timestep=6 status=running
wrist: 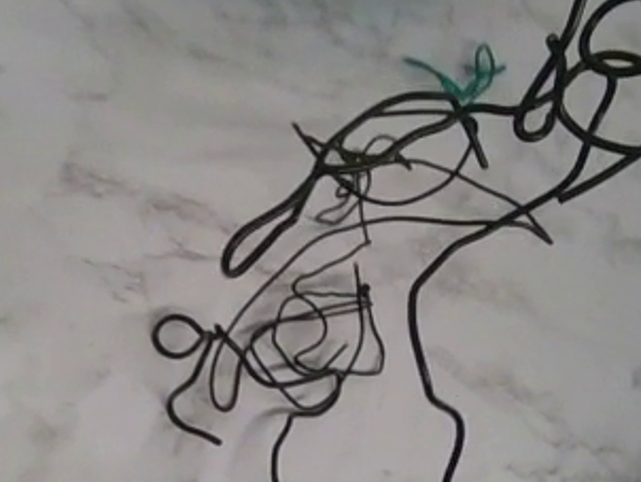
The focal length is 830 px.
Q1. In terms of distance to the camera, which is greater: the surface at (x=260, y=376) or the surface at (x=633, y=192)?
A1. The surface at (x=633, y=192).

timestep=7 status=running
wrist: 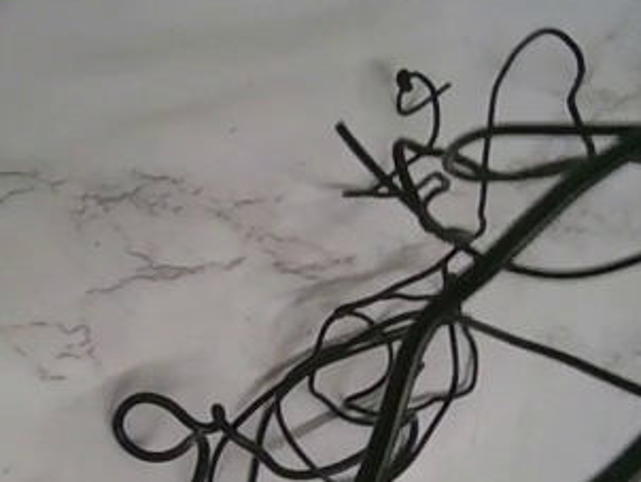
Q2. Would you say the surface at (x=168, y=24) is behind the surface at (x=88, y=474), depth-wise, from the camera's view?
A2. Yes.

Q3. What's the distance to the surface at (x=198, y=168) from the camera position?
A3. 22.5 cm.

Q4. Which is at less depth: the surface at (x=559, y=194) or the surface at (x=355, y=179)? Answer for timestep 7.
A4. The surface at (x=355, y=179).

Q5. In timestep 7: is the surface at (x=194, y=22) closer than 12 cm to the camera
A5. No.

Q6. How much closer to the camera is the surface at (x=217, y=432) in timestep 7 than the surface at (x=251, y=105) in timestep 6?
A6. 18.8 cm.

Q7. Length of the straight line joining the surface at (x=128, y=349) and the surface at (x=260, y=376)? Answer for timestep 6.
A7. 6.5 cm.

